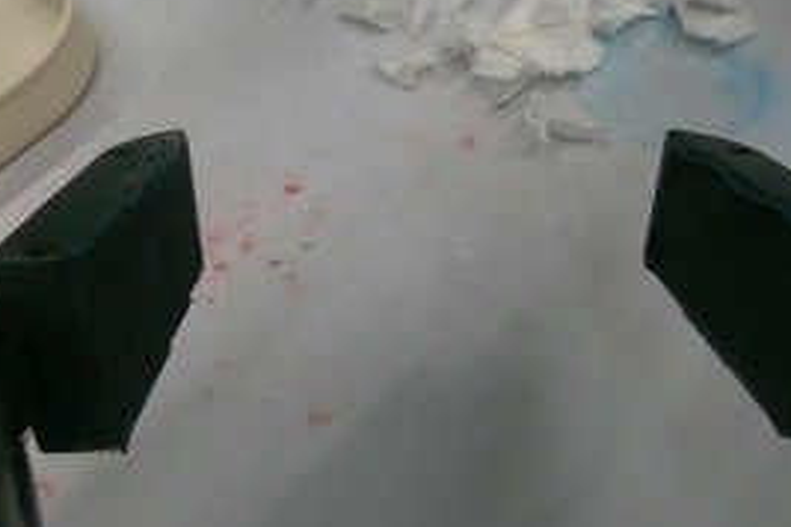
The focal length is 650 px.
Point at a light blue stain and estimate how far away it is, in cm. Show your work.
Position in the image: (668, 84)
Endpoints: (601, 71), (769, 105)
Size in the image = sqrt((769 - 601)**2 + (105 - 71)**2) = 171 px
Physical size ~ 4.0 cm
Depth = focal length * physical size / size in the image = 650 * 4.0 / 171 = 15.2 cm
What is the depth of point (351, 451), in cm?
12.3
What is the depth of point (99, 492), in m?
0.127
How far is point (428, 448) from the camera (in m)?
0.121
